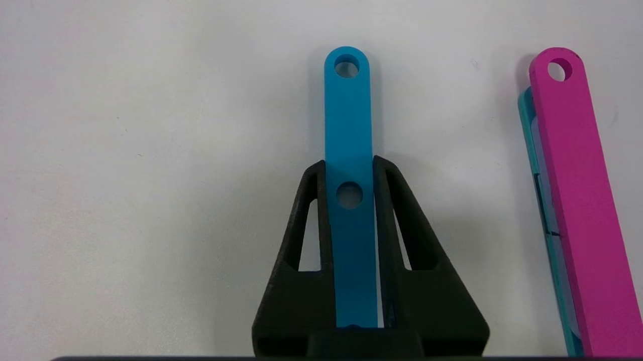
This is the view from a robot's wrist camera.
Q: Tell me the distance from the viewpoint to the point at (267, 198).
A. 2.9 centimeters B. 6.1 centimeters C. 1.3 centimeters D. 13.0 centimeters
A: D
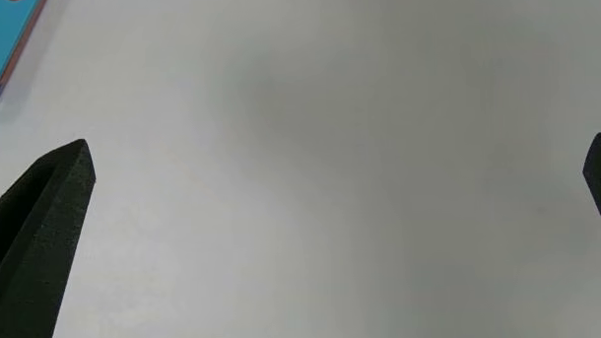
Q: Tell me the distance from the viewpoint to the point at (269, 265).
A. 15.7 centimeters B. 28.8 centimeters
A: B
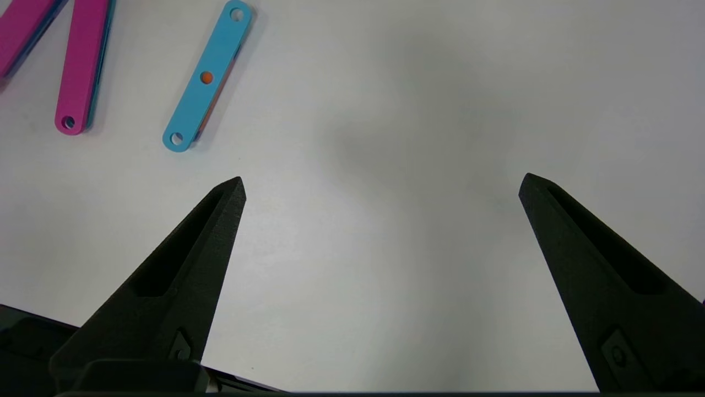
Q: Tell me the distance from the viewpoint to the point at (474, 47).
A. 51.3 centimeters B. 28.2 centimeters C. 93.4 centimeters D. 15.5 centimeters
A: B
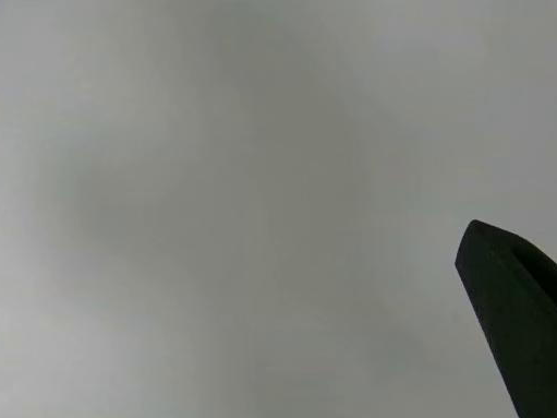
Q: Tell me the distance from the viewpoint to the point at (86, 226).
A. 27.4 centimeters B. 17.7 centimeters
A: A
